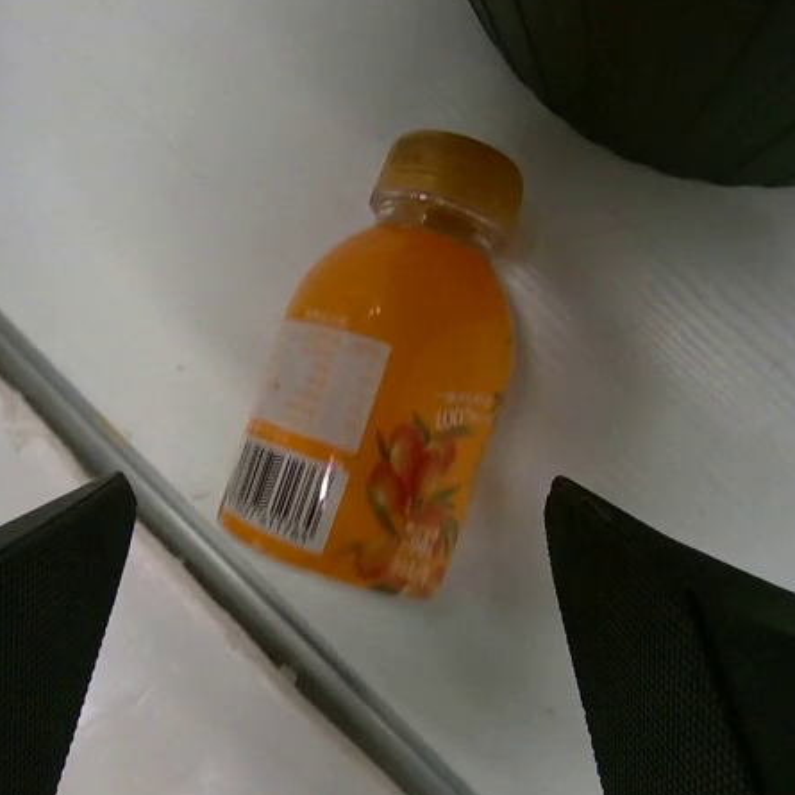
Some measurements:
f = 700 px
Prompt: Were the photo reflected across its vertical midline, where would the metal strip @ (x=61, y=397) end up, left or right?
Response: Right

Prompt: The gripper is over the orange bottle @ (x=384, y=406) and must go to the metal strip @ (x=61, y=397). Which way across the image should it move, right or left?
Response: Left

